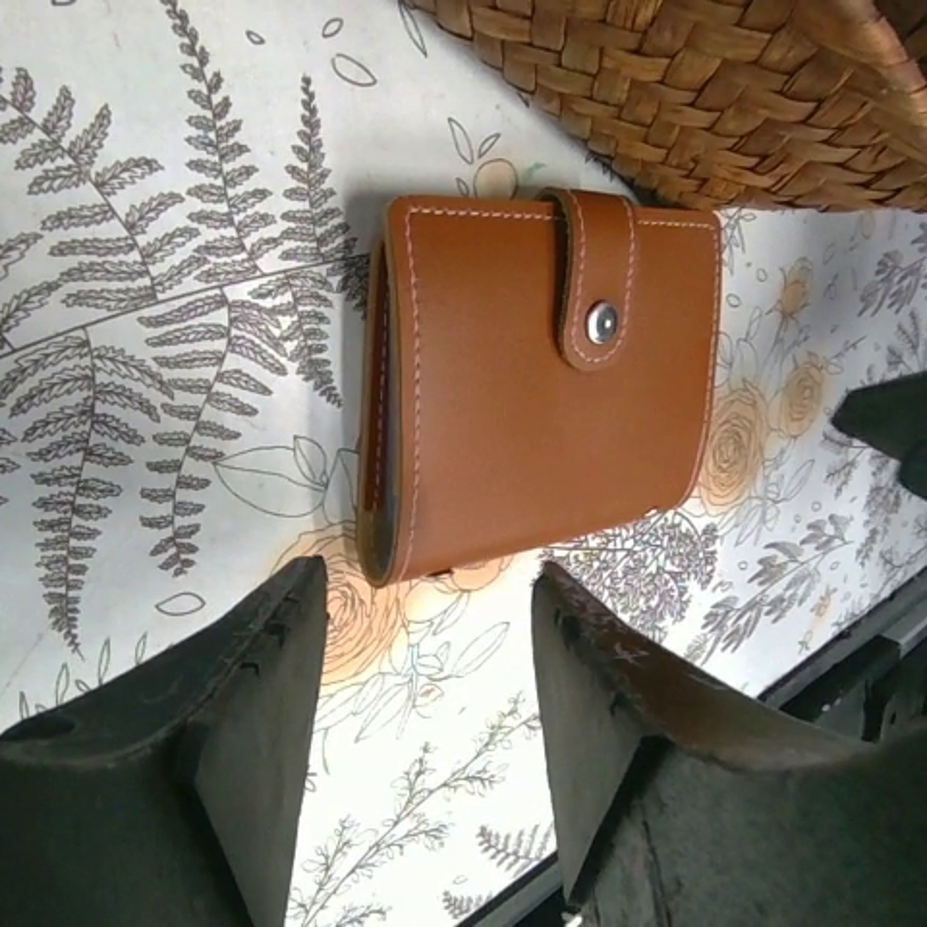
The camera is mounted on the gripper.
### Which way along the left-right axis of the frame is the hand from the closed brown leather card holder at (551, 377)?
Left

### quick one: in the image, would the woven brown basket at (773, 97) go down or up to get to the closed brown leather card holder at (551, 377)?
Down

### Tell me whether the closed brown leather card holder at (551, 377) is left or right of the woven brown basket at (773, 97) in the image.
Left

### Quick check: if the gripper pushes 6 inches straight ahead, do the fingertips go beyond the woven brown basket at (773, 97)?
Yes

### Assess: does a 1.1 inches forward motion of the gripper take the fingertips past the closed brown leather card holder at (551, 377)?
No

